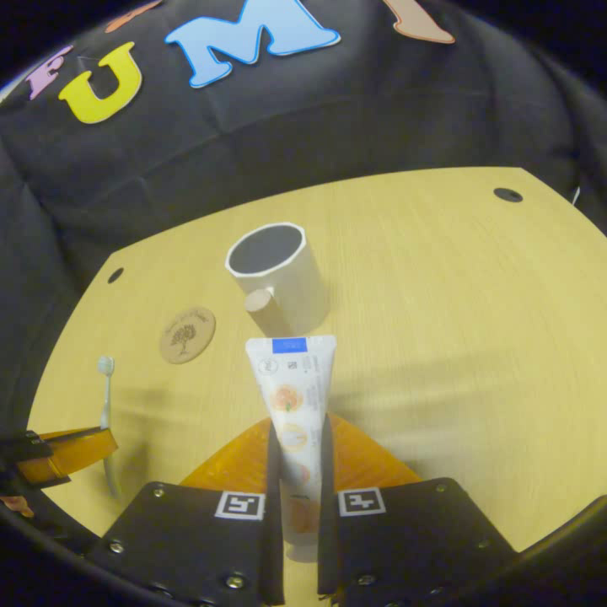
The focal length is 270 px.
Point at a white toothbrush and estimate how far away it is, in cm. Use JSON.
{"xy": [107, 359], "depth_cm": 19.4}
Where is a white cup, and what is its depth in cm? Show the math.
Location: (291, 285)
Edge pixels: (245, 293), (317, 268)
Span in the image = sqrt((317 - 245)^2 + (293 - 268)^2) = 76 px
Real span: about 6.8 cm
Depth = focal length * real span / span in the image = 270 * 6.8 / 76 = 24.2 cm
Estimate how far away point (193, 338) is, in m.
0.324
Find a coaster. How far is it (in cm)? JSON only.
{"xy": [190, 331], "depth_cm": 33.5}
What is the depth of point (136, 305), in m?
0.425
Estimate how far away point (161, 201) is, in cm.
62.6
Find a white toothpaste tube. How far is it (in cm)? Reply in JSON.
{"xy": [294, 359], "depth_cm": 13.3}
